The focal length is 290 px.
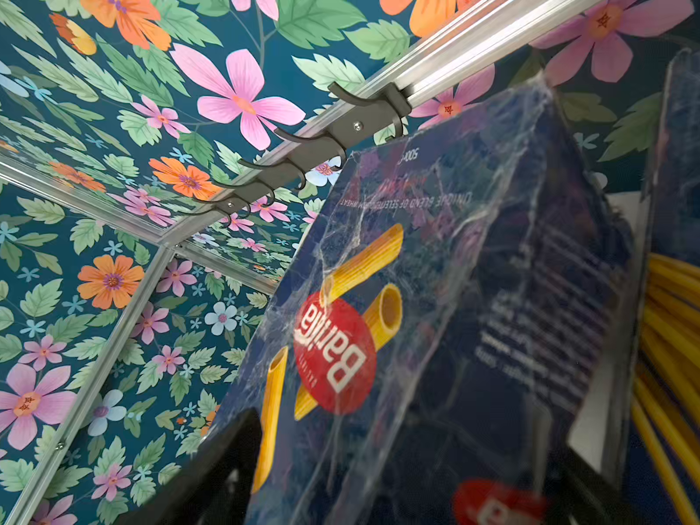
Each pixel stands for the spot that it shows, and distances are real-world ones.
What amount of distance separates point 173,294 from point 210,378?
24.5 cm

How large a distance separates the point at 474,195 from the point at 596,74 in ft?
0.737

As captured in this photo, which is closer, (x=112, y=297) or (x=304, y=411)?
(x=304, y=411)

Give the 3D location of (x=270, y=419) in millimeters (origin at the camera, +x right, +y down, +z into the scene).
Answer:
(-30, 57, 118)

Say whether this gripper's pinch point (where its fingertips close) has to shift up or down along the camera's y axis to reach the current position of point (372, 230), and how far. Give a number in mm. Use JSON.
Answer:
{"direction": "up", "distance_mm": 61}

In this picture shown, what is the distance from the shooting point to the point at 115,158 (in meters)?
0.507

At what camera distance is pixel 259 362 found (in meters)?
0.156

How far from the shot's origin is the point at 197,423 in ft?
2.808

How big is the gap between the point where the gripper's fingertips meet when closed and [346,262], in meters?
0.058

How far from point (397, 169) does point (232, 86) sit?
25.5 cm

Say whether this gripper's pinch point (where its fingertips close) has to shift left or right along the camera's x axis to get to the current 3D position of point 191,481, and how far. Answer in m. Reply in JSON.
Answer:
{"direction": "left", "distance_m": 0.044}

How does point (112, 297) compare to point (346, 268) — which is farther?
point (112, 297)

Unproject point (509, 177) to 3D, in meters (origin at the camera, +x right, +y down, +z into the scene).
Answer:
(0.041, -0.020, 0.072)

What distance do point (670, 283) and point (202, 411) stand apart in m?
1.004

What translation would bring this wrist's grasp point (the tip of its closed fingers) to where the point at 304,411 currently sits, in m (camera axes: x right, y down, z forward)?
(-0.024, -0.003, 0.004)

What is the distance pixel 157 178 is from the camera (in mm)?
525

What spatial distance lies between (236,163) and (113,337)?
0.589 metres

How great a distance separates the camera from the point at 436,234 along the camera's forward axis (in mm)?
83

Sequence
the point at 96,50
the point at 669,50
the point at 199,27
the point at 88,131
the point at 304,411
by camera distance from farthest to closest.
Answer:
the point at 88,131 > the point at 96,50 > the point at 199,27 > the point at 669,50 > the point at 304,411

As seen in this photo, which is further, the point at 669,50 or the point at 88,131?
the point at 88,131

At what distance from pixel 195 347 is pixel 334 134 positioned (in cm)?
78.5

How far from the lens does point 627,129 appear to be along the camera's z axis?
0.736 ft

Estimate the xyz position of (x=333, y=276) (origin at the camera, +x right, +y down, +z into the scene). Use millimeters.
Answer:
(-6, 5, 130)

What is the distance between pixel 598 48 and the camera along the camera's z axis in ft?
0.615

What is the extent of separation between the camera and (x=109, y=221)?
72.2 cm

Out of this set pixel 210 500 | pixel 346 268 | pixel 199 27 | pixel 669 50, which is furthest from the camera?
pixel 199 27

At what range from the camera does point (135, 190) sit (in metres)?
0.592
